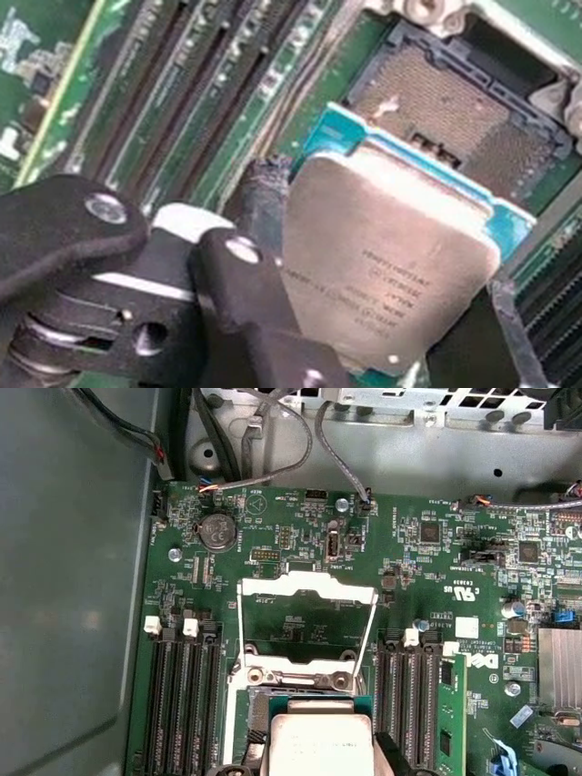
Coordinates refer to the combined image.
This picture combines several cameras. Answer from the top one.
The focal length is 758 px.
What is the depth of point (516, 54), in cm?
17.0
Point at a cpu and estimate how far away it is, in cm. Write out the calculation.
Location: (396, 260)
Endpoints: (287, 202), (468, 307)
Size in pixels = √((468 - 287)² + (307 - 202)²) = 209 px
Physical size ≈ 4.2 cm
Distance from the camera = focal length × physical size / size in pixels = 758 × 4.2 / 209 = 15.2 cm
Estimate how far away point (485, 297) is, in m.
0.147
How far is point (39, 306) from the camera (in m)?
0.095
